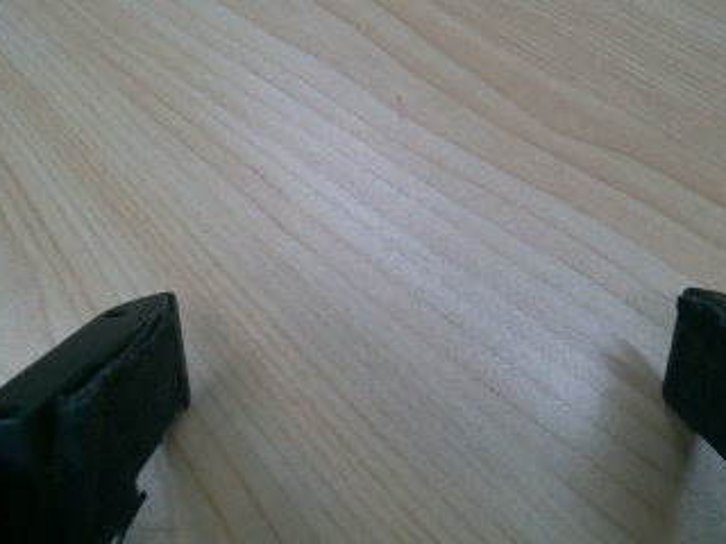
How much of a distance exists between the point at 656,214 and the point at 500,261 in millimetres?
41

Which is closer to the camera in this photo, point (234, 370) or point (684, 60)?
point (234, 370)

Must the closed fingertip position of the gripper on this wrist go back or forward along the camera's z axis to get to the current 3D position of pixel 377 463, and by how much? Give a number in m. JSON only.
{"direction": "back", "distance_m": 0.021}

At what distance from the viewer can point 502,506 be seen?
87mm

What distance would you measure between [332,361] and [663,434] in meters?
0.07

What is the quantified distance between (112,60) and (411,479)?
13.7cm

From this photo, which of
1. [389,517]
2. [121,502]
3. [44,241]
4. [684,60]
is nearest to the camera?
[121,502]

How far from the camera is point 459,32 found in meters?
0.14

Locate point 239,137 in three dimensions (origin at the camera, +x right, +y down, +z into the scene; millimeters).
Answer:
(-31, -35, 127)

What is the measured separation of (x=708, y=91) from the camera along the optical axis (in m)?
0.13

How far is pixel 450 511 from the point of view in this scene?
87mm

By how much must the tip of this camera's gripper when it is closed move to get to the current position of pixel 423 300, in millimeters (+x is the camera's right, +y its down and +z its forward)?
(0, 0, -6)

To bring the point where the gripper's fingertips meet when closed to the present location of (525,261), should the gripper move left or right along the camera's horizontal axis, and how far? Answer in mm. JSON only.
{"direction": "right", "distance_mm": 23}

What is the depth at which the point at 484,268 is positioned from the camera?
10.9 cm

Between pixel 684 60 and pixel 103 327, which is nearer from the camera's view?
pixel 103 327

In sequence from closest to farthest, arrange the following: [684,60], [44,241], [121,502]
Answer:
1. [121,502]
2. [44,241]
3. [684,60]

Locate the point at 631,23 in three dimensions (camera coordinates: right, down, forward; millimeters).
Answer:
(81, -75, 145)

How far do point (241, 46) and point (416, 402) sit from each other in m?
0.11

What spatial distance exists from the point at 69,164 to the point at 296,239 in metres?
0.06

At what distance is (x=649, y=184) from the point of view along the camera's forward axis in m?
0.12

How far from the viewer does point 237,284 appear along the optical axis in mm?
108

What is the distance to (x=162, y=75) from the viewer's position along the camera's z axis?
13.8cm

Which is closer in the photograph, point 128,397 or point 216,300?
point 128,397

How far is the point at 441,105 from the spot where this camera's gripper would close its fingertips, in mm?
55

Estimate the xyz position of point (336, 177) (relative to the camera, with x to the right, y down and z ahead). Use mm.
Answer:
(-6, -23, 121)

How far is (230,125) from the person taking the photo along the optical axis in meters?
0.13

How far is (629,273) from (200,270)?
9.5 centimetres
